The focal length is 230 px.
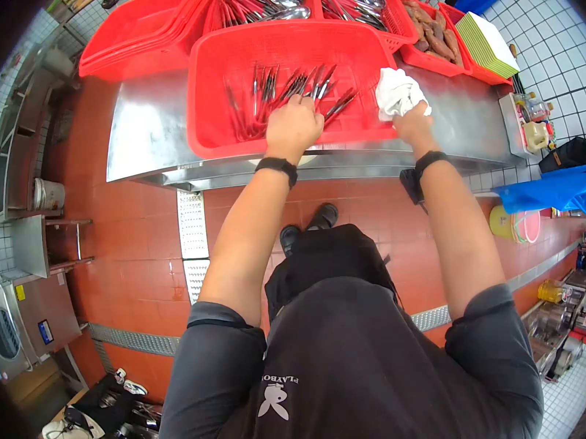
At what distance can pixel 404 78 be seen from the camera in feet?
1.291

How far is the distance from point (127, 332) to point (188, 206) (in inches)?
52.34

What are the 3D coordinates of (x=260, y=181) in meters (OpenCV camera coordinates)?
(-0.047, -0.055, 0.315)

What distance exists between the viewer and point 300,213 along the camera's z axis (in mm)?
1456

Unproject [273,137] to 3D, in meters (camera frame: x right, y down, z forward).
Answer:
(-0.034, -0.140, 0.368)

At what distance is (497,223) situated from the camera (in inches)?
57.83

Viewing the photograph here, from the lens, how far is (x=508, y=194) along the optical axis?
84.0 cm

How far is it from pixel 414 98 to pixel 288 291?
54.1 cm

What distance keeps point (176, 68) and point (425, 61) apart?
0.818 meters

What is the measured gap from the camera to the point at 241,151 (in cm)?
45.0

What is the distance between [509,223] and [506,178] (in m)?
0.848

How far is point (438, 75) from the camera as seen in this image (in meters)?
0.611

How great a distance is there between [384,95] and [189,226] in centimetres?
133.8

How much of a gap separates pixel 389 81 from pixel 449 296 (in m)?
0.455

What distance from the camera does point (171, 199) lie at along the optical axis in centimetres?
137.2

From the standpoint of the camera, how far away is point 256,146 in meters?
0.460

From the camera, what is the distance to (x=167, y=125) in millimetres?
563

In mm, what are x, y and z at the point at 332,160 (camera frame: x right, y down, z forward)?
(173, -260, 960)
